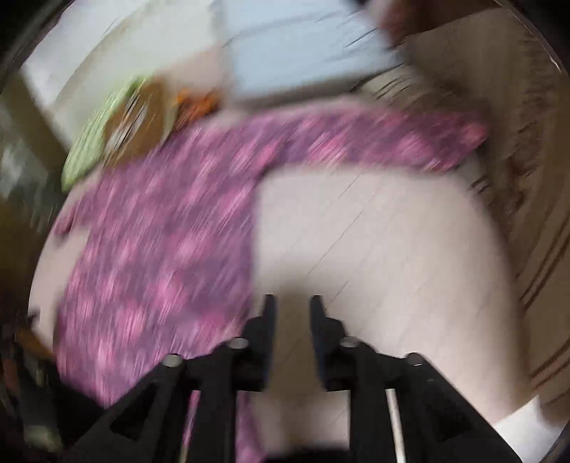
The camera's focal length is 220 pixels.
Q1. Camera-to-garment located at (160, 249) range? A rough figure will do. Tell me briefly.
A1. Roughly 251 millimeters from the viewpoint.

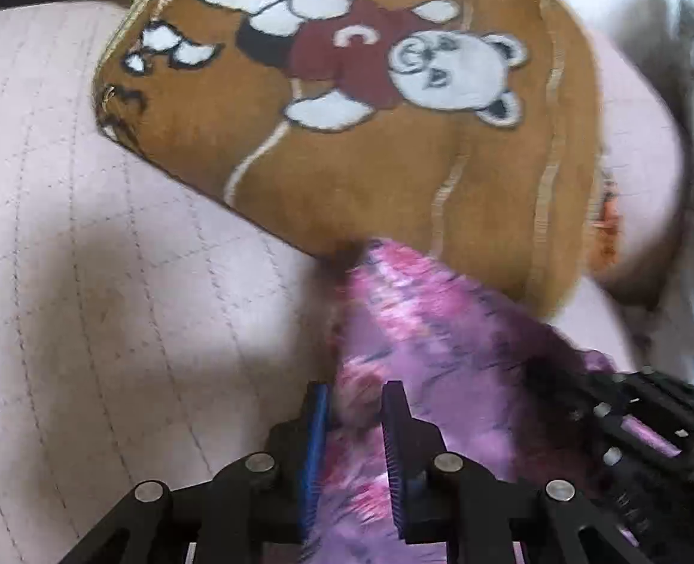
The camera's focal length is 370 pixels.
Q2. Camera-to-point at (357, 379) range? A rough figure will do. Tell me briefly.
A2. Roughly 145 millimeters from the viewpoint.

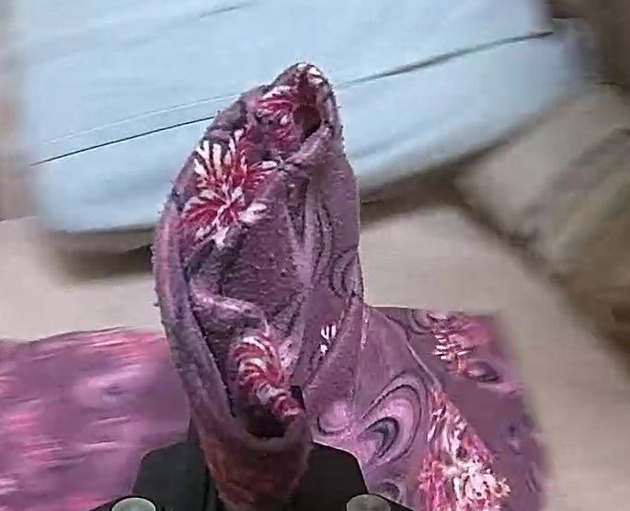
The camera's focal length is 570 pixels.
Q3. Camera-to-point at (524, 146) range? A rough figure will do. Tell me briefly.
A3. Roughly 363 millimeters from the viewpoint.

